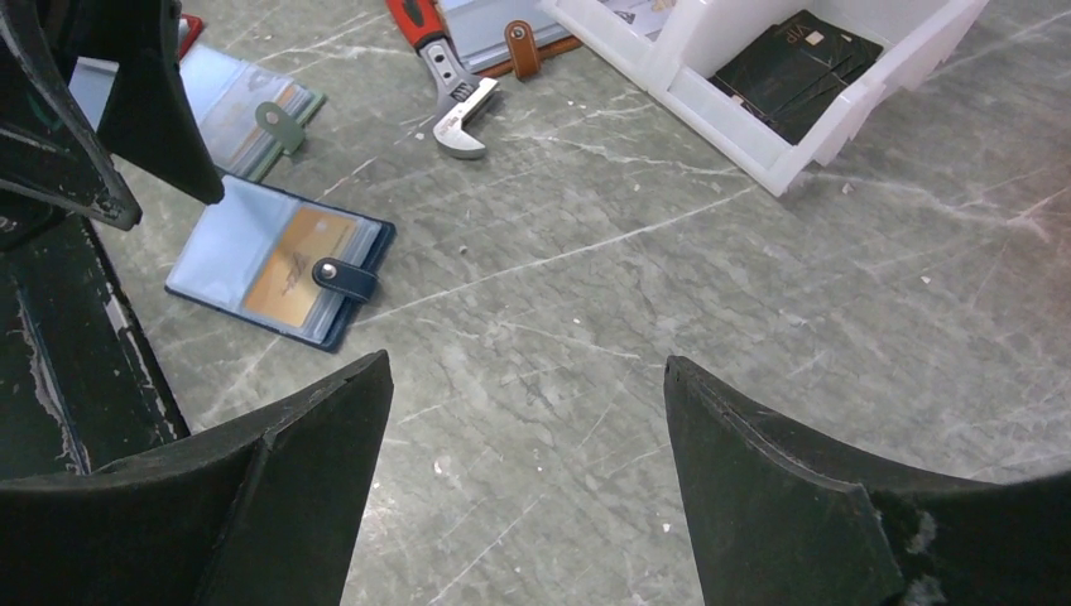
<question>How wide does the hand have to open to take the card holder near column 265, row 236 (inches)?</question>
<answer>About 4.0 in.</answer>
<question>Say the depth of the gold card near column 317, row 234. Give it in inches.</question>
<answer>Roughly 15.6 in.</answer>
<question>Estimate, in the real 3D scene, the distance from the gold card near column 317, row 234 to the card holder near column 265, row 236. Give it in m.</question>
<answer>Approximately 0.044 m.</answer>
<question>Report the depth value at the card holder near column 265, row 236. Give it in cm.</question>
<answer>Close to 40.6 cm.</answer>
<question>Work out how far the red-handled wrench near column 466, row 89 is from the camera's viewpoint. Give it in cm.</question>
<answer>42.9 cm from the camera.</answer>
